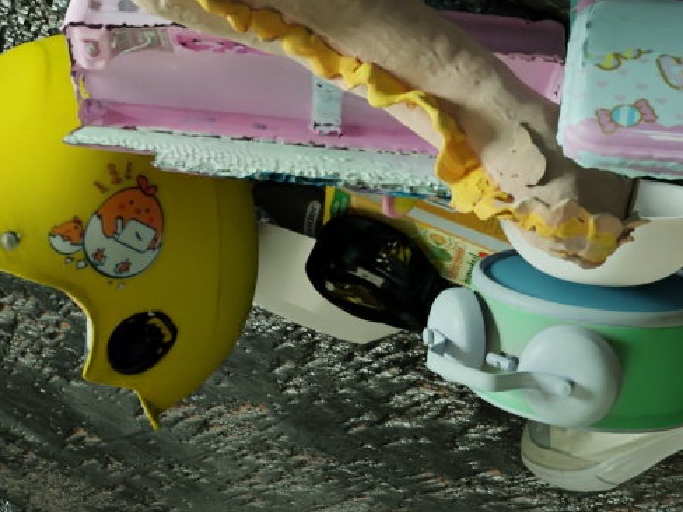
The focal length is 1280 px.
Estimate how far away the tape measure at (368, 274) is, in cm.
73.4
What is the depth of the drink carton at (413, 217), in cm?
74.0
